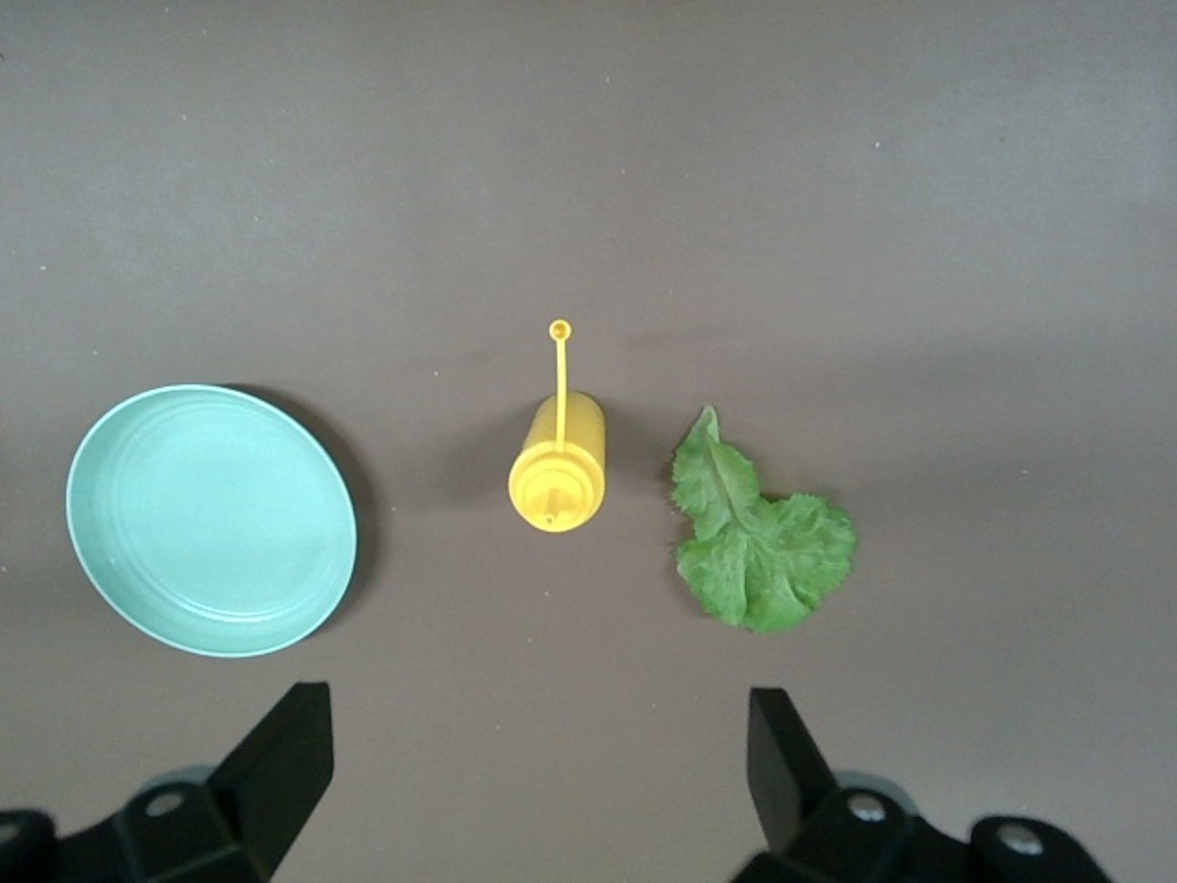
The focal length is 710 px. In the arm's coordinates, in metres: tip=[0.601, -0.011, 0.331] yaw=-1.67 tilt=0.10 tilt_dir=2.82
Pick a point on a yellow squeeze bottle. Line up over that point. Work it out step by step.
Yellow squeeze bottle: pixel (558, 473)
Where the gripper would land: (575, 488)
Error right in the picture: about -0.008 m
Error up in the picture: about 0.007 m
Picture right, in the arm's axes = (cos(yaw), sin(yaw)) = (cos(-1.67), sin(-1.67)) = (-0.099, -0.995)
Picture up, in the arm's axes = (-sin(yaw), cos(yaw)) = (0.995, -0.099)
Move = error right * picture right + error up * picture up = -0.008 * (-0.099, -0.995) + 0.007 * (0.995, -0.099) = (0.008, 0.007) m
Target = tip + move = (0.601, -0.011) + (0.008, 0.007) = (0.609, -0.004) m
Length of the move = sqrt(0.008^2 + 0.007^2) = 0.011 m
Lined up already (within 0.02 m)? 0.011 < 0.02, so yes
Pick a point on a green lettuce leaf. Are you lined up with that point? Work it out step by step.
Green lettuce leaf: pixel (762, 561)
Where the gripper would land: (575, 488)
Error right in the picture: about 0.124 m
Error up in the picture: about -0.096 m
Picture right, in the arm's axes = (cos(yaw), sin(yaw)) = (cos(-1.67), sin(-1.67)) = (-0.099, -0.995)
Picture up, in the arm's axes = (-sin(yaw), cos(yaw)) = (0.995, -0.099)
Move = error right * picture right + error up * picture up = 0.124 * (-0.099, -0.995) + (-0.096) * (0.995, -0.099) = (-0.108, -0.114) m
Target = tip + move = (0.601, -0.011) + (-0.108, -0.114) = (0.493, -0.125) m
Length of the move = sqrt((-0.108)^2 + (-0.114)^2) = 0.157 m
Lined up (within 0.02 m)? 0.157 >= 0.02, so no
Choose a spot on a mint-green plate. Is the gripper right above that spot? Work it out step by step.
Mint-green plate: pixel (210, 516)
Where the gripper would land: (575, 488)
Error right in the picture: about -0.264 m
Error up in the picture: about -0.060 m
Picture right, in the arm's axes = (cos(yaw), sin(yaw)) = (cos(-1.67), sin(-1.67)) = (-0.099, -0.995)
Picture up, in the arm's axes = (-sin(yaw), cos(yaw)) = (0.995, -0.099)
Move = error right * picture right + error up * picture up = -0.264 * (-0.099, -0.995) + (-0.060) * (0.995, -0.099) = (-0.034, 0.269) m
Target = tip + move = (0.601, -0.011) + (-0.034, 0.269) = (0.567, 0.258) m
Length of the move = sqrt((-0.034)^2 + 0.269^2) = 0.271 m
Lined up (within 0.02 m)? 0.271 >= 0.02, so no
